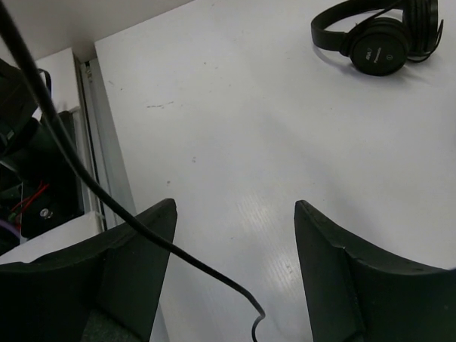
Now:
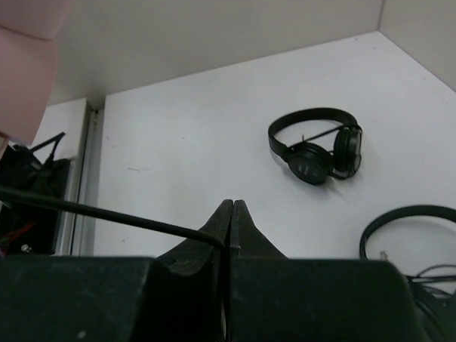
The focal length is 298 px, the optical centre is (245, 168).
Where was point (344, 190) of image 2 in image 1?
[425, 74]
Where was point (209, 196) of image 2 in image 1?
[260, 113]
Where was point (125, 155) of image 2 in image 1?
[139, 95]
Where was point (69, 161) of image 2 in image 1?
[71, 113]
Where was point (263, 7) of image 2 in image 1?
out of view
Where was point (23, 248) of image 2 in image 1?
[43, 214]
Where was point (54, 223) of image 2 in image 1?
[73, 180]
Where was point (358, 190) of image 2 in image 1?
[442, 71]
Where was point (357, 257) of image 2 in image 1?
out of view
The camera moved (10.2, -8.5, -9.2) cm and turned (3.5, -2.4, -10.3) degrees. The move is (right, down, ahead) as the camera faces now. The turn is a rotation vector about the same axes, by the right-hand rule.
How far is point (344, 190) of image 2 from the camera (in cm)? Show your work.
Match in image 1: (425, 74)
Lens distortion: small
Without the rotation = (425, 74) rotated by (-3.5, 2.4, 10.3) degrees = (452, 126)
Shift in x = 452 - 344 = 108 px
Pixels from centre = 452 - 245 = 207 px
Depth = (focal length * move right - pixels from centre * move ahead) / shift = (298 * 10.2 - 207 * (-9.2)) / 108 = (3039.6 - (-1904.4)) / 108 = 4944 / 108 = 45.8 cm
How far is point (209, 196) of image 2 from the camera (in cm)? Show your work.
Match in image 1: (260, 113)
Lens distortion: small
Without the rotation = (260, 113) rotated by (-3.5, 2.4, 10.3) degrees = (280, 136)
Shift in x = 280 - 209 = 71 px
Pixels from centre = 280 - 245 = 35 px
Depth = (focal length * move right - pixels from centre * move ahead) / shift = (298 * 10.2 - 35 * (-9.2)) / 71 = (3039.6 - (-322)) / 71 = 3361.6 / 71 = 47.3 cm
